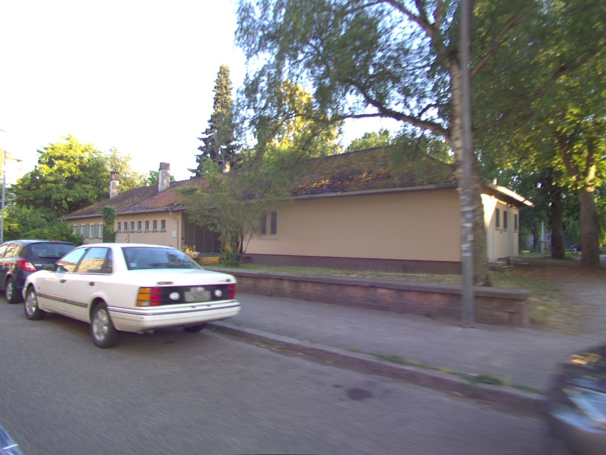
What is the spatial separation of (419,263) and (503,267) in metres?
3.48

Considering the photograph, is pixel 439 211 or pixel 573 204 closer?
pixel 439 211

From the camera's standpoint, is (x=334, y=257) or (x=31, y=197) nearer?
(x=334, y=257)

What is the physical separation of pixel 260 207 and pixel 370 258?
5360 millimetres

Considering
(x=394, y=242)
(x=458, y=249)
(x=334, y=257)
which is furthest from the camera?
(x=334, y=257)

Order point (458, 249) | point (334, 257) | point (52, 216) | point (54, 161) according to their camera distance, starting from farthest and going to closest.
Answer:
point (54, 161) > point (52, 216) > point (334, 257) > point (458, 249)

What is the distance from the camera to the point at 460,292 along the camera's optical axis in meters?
6.56

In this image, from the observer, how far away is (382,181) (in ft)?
52.6

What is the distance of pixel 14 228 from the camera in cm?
3059

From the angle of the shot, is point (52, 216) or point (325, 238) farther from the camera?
point (52, 216)

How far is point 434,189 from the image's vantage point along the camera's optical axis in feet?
47.8

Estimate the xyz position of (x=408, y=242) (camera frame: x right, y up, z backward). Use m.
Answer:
(4.13, -0.56, -15.09)

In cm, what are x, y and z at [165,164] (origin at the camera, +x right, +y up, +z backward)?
(-1150, 514, -3092)

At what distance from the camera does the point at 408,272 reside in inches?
594

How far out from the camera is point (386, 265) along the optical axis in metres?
15.7

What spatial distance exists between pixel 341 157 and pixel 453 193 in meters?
8.91

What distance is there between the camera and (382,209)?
16.0m

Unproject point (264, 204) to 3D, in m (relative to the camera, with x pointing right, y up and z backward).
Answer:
(-1.78, 1.02, -17.08)

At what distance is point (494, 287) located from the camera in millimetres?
6624

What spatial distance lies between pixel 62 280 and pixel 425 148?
9743 mm

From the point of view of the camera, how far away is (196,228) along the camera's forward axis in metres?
23.8

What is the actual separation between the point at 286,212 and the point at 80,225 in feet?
83.7

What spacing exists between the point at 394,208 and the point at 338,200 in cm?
265
